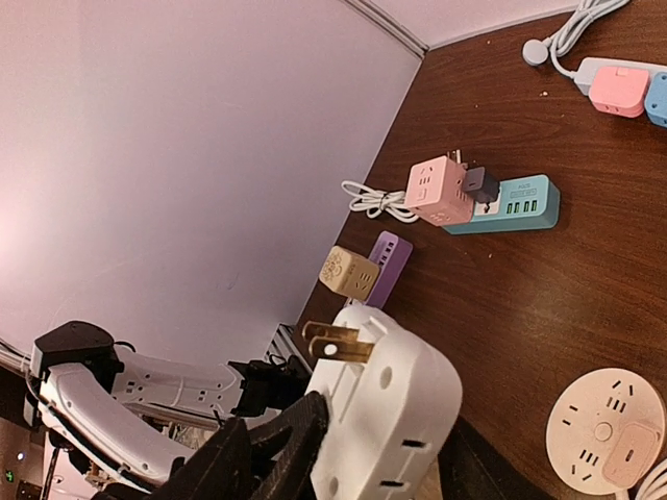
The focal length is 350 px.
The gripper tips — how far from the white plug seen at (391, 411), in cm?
2.9
